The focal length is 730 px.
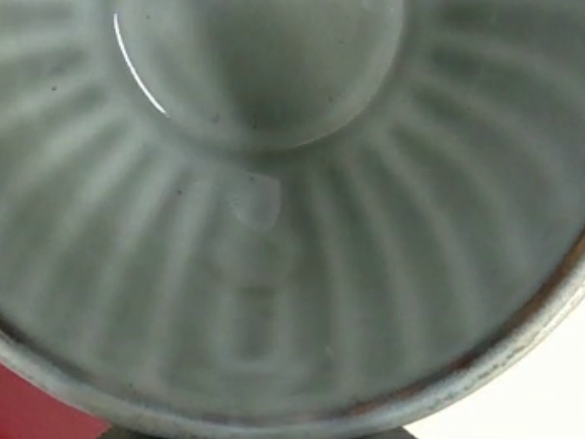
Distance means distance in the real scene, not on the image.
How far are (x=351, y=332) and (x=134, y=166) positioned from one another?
4.4 centimetres

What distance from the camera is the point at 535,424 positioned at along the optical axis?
32.1cm

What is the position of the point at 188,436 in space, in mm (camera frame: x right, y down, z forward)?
(-13, 26, 85)

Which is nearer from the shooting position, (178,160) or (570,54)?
(570,54)

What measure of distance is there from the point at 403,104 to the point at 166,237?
0.043m

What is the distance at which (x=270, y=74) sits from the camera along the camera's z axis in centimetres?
12.6

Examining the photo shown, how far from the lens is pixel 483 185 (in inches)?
3.87

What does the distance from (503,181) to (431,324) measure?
21 mm

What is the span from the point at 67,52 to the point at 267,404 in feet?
0.206

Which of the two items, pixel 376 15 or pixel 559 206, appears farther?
pixel 376 15

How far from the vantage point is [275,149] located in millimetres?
125

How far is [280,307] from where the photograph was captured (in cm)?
9.9

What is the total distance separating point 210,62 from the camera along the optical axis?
0.125 m

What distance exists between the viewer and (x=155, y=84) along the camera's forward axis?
0.406ft

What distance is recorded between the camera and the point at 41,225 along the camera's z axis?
94 millimetres

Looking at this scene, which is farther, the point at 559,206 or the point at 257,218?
the point at 257,218

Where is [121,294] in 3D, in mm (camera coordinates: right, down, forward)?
(-23, 10, 95)

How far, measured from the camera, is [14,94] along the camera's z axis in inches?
3.95

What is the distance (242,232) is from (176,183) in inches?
0.55

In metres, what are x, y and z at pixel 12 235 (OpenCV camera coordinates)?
(-0.035, 0.002, 0.090)
